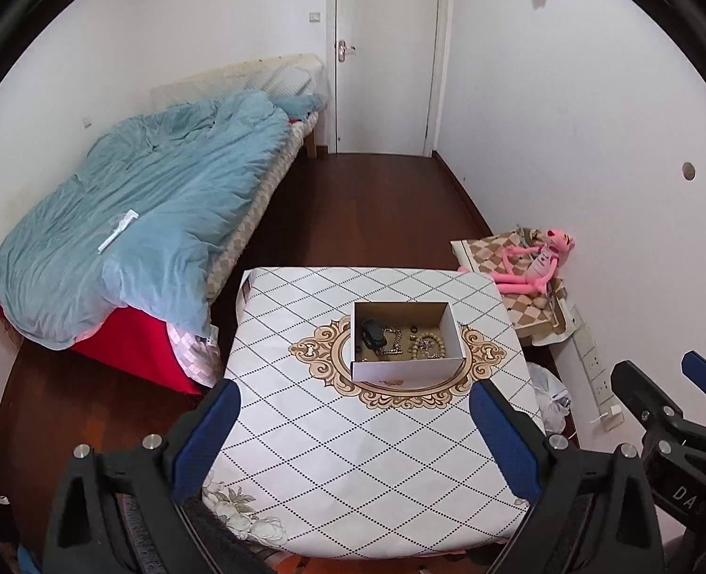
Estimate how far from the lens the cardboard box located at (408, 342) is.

52.9 cm

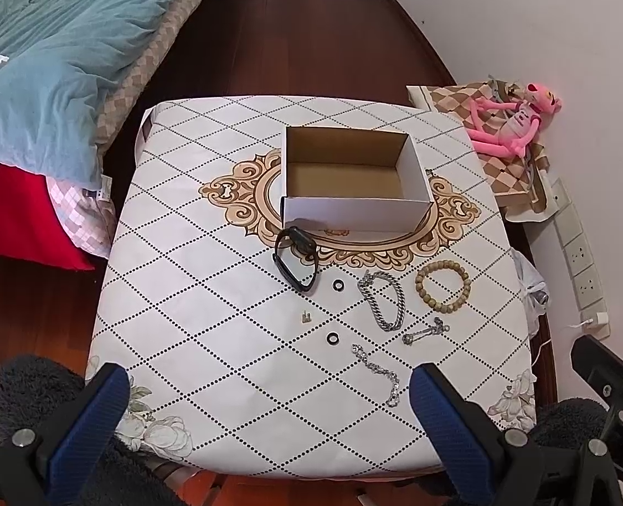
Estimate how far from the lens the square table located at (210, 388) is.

33.5 cm

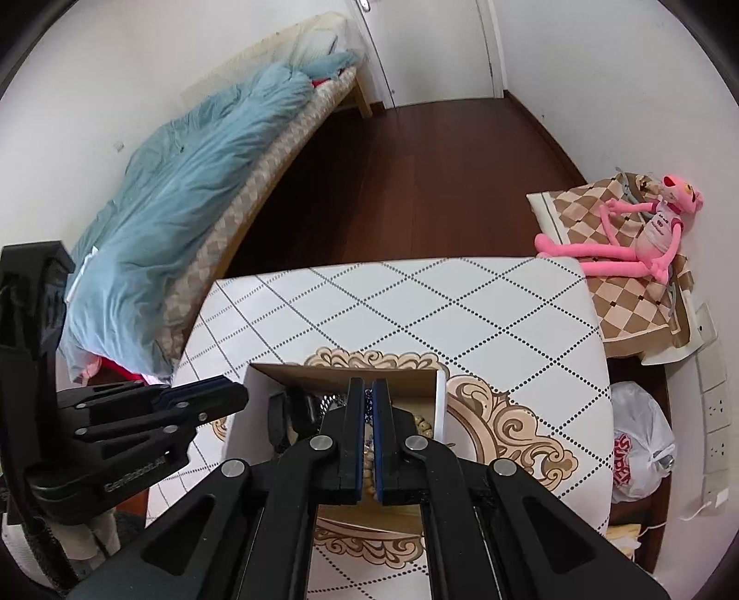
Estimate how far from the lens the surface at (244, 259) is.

123.4 cm

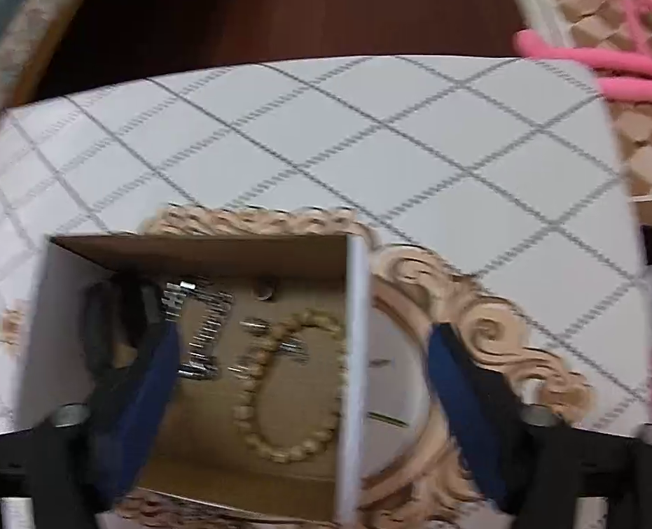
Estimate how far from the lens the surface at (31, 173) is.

32.0 cm

